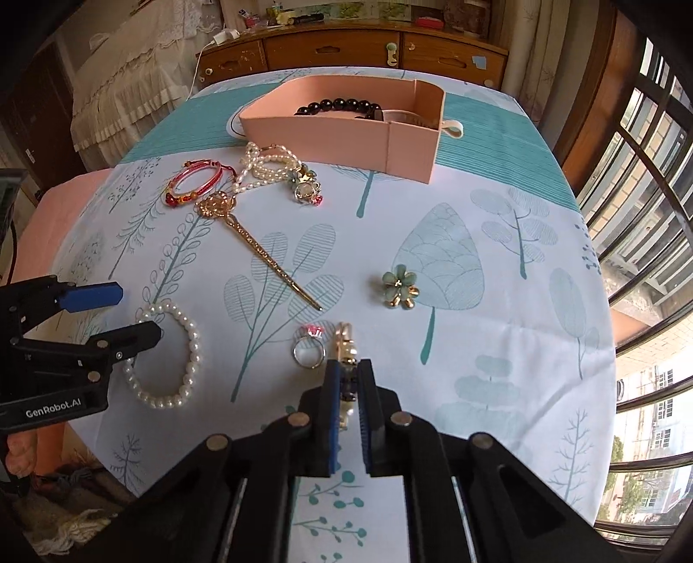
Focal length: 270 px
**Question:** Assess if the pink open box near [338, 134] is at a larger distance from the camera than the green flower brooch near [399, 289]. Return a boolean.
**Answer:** true

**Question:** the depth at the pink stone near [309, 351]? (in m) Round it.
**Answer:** 0.14 m

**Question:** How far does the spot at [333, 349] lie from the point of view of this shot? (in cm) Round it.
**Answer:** 14 cm

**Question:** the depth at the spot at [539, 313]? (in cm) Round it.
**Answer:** 14 cm

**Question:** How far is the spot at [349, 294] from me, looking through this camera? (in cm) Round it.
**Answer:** 15 cm

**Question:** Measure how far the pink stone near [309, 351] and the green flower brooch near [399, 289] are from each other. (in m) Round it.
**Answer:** 0.06 m

